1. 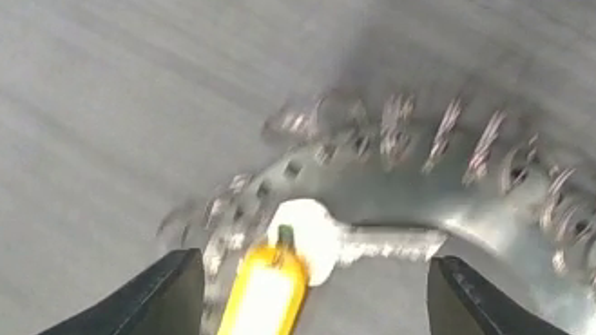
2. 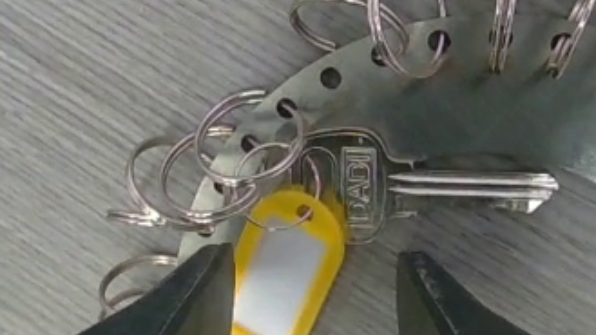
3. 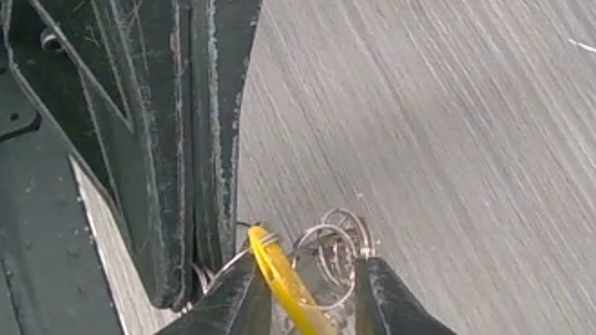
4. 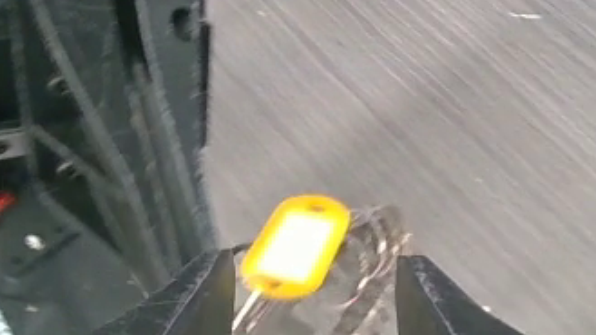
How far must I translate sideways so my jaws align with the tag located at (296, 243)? Best guess: 0.5cm to the left.
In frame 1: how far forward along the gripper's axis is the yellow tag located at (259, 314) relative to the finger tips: 2.6cm in the pointing direction.
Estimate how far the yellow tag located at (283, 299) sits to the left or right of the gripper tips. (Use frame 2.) Should be 0.6cm to the left.
